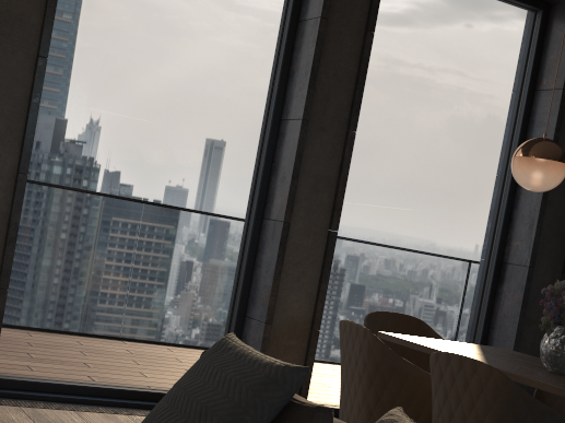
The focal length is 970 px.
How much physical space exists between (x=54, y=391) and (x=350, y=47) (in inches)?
104

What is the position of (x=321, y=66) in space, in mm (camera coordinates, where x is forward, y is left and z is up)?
(5710, -225, 845)

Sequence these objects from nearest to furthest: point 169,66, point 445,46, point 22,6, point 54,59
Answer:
point 22,6 < point 54,59 < point 169,66 < point 445,46

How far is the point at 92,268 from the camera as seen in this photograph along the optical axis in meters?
5.38

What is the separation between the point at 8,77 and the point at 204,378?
2.53 m

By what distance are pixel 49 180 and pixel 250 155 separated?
1.25 metres

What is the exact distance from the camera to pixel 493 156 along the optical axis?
22.1ft

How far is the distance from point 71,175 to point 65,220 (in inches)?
9.9

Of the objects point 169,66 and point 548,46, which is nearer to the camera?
point 169,66

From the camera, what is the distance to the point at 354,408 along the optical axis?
3.88 meters

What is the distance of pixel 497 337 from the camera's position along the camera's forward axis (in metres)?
6.70

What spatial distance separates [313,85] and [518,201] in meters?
1.93

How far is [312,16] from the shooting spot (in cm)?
574

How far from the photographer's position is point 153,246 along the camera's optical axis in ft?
18.2

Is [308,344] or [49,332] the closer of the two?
[49,332]

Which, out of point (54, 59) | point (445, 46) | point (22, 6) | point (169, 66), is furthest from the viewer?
point (445, 46)

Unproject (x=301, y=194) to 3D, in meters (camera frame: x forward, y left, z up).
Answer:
(5.70, -0.11, 0.10)

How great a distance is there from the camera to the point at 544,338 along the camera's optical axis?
4.05 m

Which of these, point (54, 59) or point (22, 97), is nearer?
point (22, 97)

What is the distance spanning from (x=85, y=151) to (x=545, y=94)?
3218mm

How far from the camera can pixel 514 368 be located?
12.8 ft

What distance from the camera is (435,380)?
3452mm

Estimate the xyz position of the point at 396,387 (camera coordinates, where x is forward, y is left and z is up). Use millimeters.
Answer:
(3757, -438, -682)
